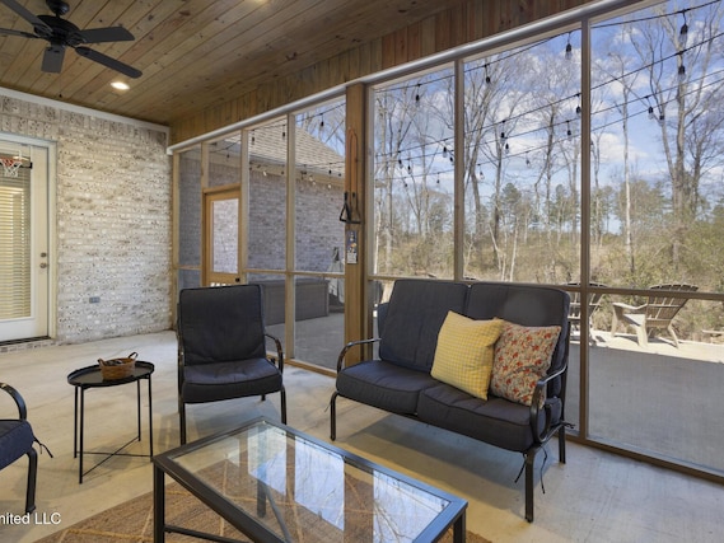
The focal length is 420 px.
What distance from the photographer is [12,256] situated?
16.3 ft

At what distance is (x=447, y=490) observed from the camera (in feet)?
7.22

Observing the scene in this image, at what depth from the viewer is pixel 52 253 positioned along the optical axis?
5.22m

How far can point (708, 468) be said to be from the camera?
2.38m

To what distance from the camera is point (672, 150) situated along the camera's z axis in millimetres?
2513

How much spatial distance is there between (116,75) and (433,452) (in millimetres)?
4763

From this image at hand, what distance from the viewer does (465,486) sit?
2242mm

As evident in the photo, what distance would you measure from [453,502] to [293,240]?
11.4ft

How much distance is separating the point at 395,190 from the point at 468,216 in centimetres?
78

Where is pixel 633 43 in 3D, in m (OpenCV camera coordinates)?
(1.68, -1.41, 2.63)

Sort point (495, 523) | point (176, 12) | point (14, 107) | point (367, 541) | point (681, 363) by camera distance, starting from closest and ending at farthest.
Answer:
1. point (367, 541)
2. point (495, 523)
3. point (681, 363)
4. point (176, 12)
5. point (14, 107)

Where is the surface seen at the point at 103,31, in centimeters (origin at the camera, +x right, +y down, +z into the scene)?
(-173, -161, 279)

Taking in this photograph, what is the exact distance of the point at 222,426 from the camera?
116 inches

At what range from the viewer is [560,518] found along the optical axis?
6.49 ft

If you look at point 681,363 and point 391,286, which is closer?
point 681,363

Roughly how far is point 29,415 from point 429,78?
13.3 ft

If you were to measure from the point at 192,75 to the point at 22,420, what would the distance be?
12.1 ft

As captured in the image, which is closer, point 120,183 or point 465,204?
point 465,204

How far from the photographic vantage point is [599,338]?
9.04 ft

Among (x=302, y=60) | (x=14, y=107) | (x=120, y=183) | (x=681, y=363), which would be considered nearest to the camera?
(x=681, y=363)

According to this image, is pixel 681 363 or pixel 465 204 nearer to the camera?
pixel 681 363

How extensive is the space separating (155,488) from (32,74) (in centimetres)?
486

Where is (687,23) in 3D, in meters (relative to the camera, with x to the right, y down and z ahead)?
(1.89, -1.44, 2.47)
